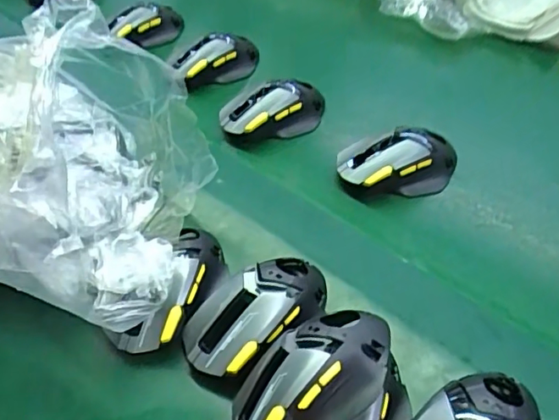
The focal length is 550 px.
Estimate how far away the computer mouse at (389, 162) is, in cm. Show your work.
Edge pixels: (336, 165), (457, 159)
Actual span ≈ 11.3 cm
Span in the image = √((457 − 336)² + (165 − 159)²) = 121 px
Distance = focal length × actual span / span in the image = 550 × 11.3 / 121 = 51.4 cm
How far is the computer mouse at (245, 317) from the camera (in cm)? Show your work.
Edge pixels: (186, 359), (315, 266)
Actual span ≈ 11.9 cm
Span in the image = √((315 − 186)² + (359 − 266)²) = 159 px
Distance = focal length × actual span / span in the image = 550 × 11.9 / 159 = 41.2 cm
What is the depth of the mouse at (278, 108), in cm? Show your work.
Edge pixels: (219, 118), (325, 103)
Actual span ≈ 11.2 cm
Span in the image = √((325 − 219)² + (118 − 103)²) = 107 px
Distance = focal length × actual span / span in the image = 550 × 11.2 / 107 = 57.6 cm
